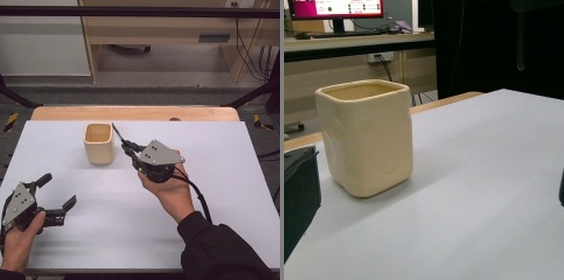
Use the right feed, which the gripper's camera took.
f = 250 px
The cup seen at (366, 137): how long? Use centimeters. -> Roughly 13.4 centimeters.
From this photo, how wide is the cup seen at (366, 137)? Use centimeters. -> Roughly 9.5 centimeters.
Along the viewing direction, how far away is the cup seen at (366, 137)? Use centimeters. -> Roughly 23.8 centimeters.
